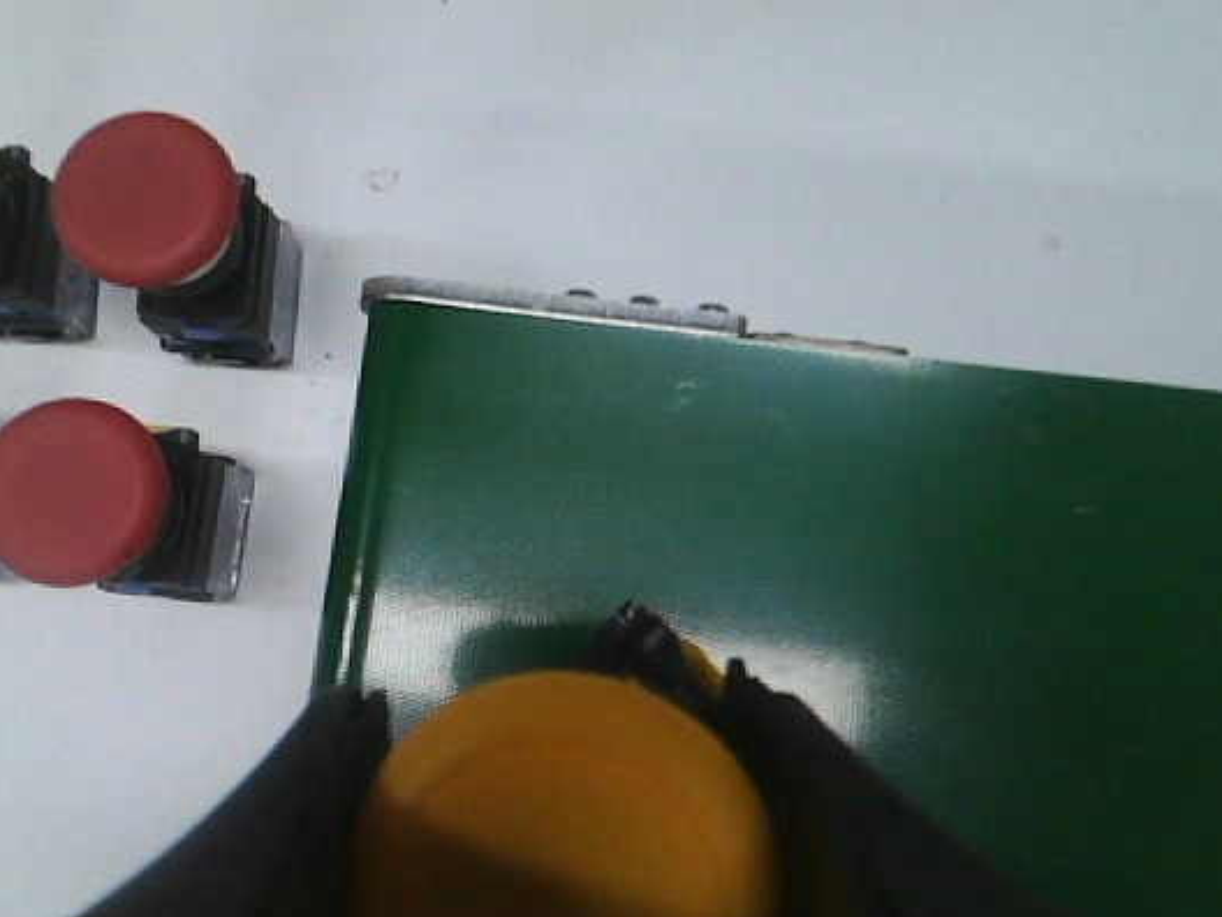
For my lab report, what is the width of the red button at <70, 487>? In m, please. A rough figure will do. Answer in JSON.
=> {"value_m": 0.04}
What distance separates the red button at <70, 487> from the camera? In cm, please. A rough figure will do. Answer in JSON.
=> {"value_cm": 23}
